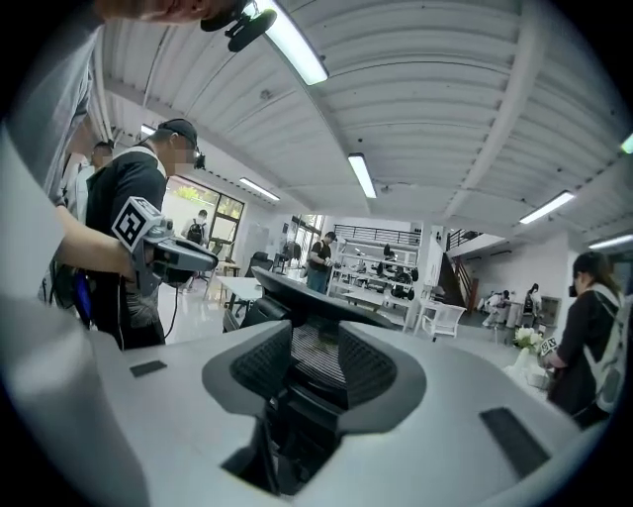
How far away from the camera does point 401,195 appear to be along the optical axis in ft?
9.717

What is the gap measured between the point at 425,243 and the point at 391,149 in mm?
2488

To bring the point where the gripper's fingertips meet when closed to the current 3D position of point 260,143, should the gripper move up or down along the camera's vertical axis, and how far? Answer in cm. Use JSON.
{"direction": "up", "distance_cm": 191.4}

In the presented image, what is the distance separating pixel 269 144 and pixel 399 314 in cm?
475.0

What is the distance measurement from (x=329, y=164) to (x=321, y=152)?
13.23 inches

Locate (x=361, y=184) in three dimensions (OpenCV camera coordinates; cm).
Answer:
(73.3, -107.3, 229.0)

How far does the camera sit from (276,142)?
6.987 feet

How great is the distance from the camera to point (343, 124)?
5.150 feet

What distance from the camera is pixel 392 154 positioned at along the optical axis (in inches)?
74.04

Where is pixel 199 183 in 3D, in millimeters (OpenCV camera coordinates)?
(-3743, -2093, 3767)

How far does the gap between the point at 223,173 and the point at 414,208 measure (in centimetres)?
529.5

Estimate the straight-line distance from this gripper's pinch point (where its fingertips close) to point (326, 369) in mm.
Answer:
592

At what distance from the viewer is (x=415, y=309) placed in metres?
2.972

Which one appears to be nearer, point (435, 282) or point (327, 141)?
point (327, 141)

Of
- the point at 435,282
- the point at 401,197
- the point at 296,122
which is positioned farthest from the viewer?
the point at 435,282

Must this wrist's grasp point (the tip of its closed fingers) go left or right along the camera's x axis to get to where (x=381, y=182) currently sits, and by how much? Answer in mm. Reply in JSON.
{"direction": "right", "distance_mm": 1275}

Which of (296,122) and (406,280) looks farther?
(406,280)

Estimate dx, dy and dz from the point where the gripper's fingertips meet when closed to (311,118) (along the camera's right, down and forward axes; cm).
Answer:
(-7.2, -175.6, 145.4)

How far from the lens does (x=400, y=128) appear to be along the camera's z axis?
1.376m

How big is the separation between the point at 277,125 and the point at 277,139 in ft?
1.045

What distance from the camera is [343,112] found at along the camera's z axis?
1.382 m

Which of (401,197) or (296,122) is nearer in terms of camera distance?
(296,122)

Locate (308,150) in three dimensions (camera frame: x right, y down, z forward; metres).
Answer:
(-0.153, -1.682, 2.238)

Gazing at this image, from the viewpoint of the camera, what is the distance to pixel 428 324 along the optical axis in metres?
2.028

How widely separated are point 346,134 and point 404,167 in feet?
3.649

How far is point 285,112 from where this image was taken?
1.499m

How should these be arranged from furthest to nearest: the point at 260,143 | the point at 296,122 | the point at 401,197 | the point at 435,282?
1. the point at 435,282
2. the point at 401,197
3. the point at 260,143
4. the point at 296,122
